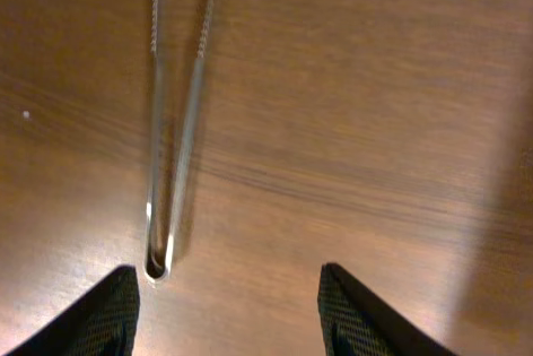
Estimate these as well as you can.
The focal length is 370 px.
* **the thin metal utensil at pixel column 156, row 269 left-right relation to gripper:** left
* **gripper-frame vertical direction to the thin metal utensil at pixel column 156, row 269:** down
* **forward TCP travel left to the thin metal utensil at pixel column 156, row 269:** 6.6 in
